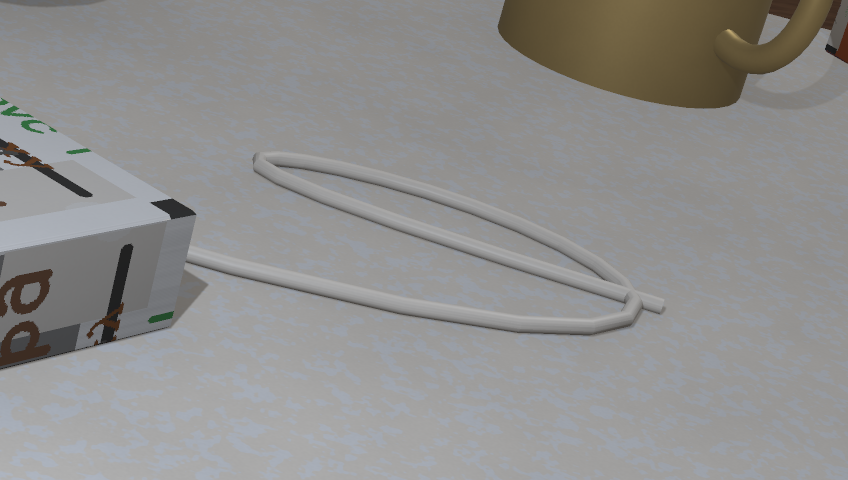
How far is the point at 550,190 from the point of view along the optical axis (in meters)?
0.577

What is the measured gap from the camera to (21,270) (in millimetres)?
385

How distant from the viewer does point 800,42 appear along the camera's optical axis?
2.165ft

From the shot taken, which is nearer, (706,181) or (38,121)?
(38,121)

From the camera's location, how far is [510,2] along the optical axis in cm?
71.2

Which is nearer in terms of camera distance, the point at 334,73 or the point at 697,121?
the point at 334,73

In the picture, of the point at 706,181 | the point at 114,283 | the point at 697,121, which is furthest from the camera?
the point at 697,121

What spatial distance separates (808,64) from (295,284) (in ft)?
1.271

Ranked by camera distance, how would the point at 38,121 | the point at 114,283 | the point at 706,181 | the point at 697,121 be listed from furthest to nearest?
the point at 697,121, the point at 706,181, the point at 38,121, the point at 114,283

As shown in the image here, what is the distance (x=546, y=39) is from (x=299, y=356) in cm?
28.3

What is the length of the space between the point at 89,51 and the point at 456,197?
4.81 inches

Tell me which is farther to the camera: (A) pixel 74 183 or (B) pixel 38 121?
(B) pixel 38 121

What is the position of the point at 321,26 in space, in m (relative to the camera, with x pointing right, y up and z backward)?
(-0.034, 0.071, -0.669)

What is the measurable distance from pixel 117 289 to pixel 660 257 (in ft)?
0.618

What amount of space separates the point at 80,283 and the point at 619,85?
321mm

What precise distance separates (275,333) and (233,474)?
6.6 centimetres

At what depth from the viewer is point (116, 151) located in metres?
0.517

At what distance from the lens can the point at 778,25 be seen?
0.846 meters

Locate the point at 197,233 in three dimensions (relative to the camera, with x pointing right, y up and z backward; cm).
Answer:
(-5.4, 0.2, -48.2)

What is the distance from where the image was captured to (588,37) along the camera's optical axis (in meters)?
0.683

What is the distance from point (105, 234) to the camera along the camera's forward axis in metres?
0.400

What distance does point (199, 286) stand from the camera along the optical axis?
45.4cm

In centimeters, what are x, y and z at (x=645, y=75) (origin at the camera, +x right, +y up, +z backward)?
(7.5, 5.6, -68.4)
